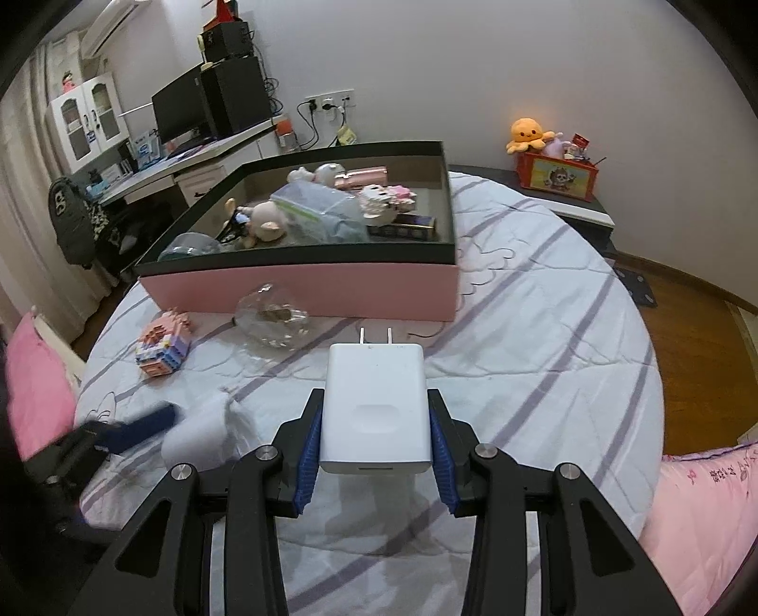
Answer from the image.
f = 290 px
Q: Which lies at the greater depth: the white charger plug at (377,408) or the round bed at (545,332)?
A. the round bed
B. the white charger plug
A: A.
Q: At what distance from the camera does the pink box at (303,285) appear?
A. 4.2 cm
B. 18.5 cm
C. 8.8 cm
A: B.
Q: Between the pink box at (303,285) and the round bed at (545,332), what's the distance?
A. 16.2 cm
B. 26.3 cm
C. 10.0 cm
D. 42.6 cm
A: A.
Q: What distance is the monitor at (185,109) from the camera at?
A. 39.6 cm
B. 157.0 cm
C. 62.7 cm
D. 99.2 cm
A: D.
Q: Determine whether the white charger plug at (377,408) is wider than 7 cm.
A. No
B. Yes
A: A.
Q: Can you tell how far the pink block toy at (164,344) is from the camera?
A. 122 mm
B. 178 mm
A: B.
